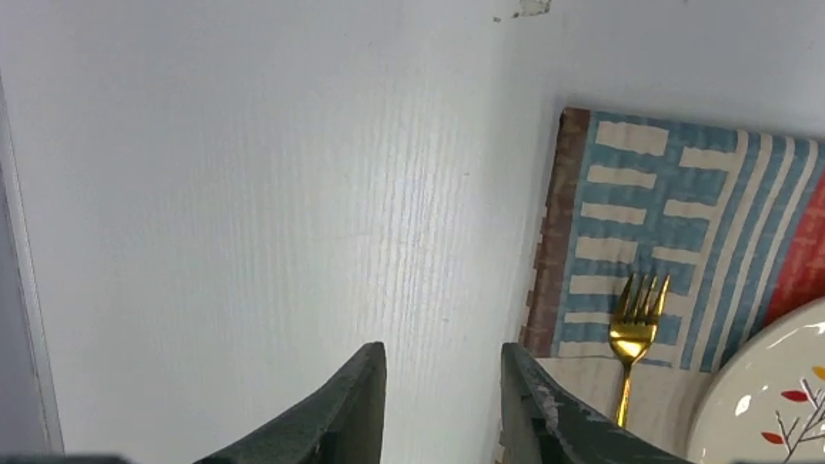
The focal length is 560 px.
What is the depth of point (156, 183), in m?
0.300
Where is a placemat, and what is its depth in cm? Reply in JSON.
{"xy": [762, 223], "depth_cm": 27.0}
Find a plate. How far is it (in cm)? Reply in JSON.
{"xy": [807, 394], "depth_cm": 29.4}
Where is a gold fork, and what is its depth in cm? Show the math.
Pixel: (635, 317)
Endpoints: (610, 340), (645, 352)
Size in the image = √((645 - 610)² + (352 - 340)²) = 37 px
True size ≈ 2.0 cm
Distance from the camera = focal length · true size / size in the image = 560 · 2.0 / 37 = 30.3 cm
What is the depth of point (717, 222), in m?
0.272
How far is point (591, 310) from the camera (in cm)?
29.4
